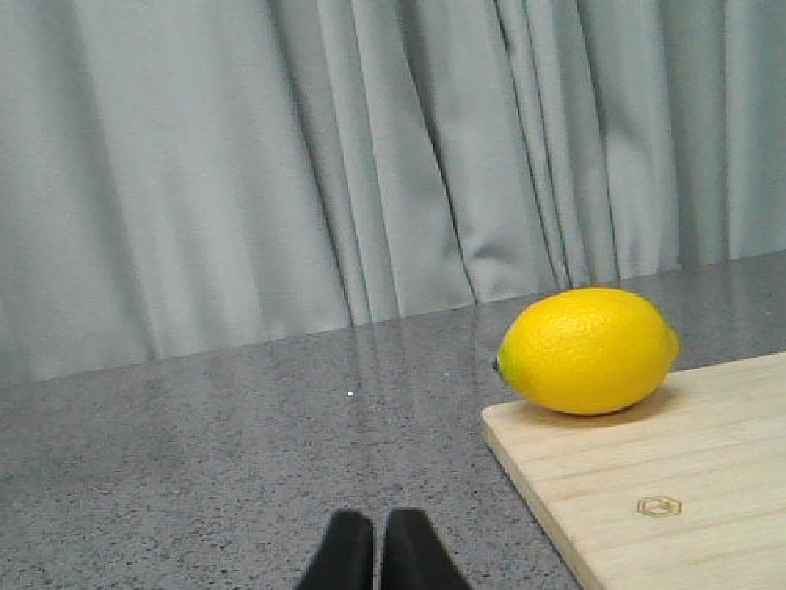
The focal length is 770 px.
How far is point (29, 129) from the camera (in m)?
0.667
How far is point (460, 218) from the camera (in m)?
0.745
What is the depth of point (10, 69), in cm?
65.2
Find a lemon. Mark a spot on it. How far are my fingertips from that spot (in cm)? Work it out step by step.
Where the fingertips would meet: pixel (376, 564), depth ≈ 11.6 cm
Lemon: pixel (589, 349), depth ≈ 37.3 cm
Forward = object depth - fingertip depth = 37.3 - 11.6 = 25.7 cm
Right of the fingertips ≈ 10.2 cm
Down from the fingertips ≈ -3.1 cm
Straight-line distance = sqrt(forward^2 + right^2 + down^2) = sqrt(25.7^2 + 10.2^2 + (-3.1)^2) = 27.8 cm
